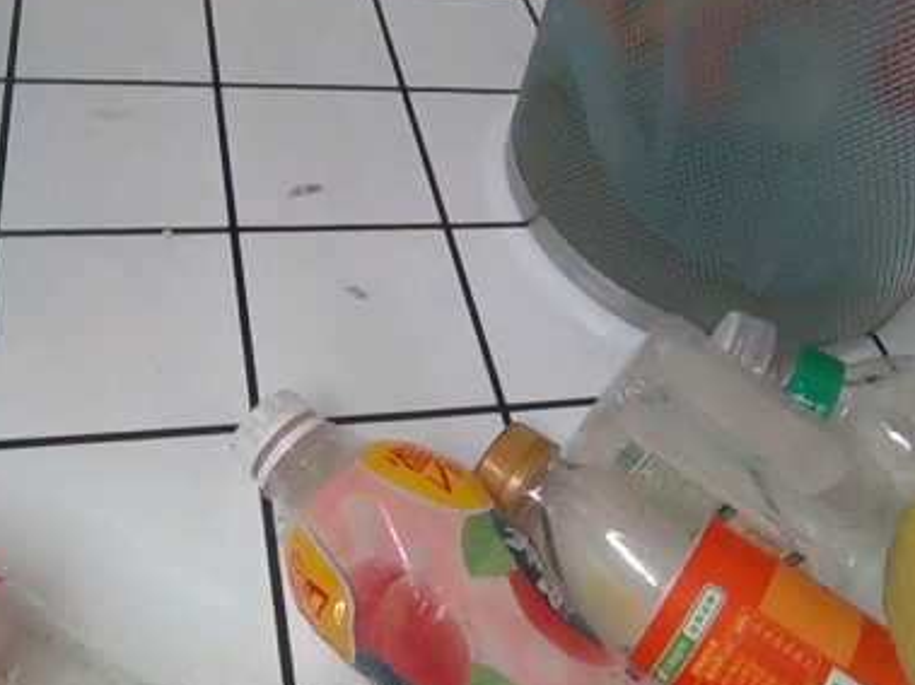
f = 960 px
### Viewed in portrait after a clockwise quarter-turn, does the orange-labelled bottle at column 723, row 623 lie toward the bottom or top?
Bottom.

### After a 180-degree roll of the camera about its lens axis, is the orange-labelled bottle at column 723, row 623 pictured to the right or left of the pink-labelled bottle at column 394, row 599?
Left.

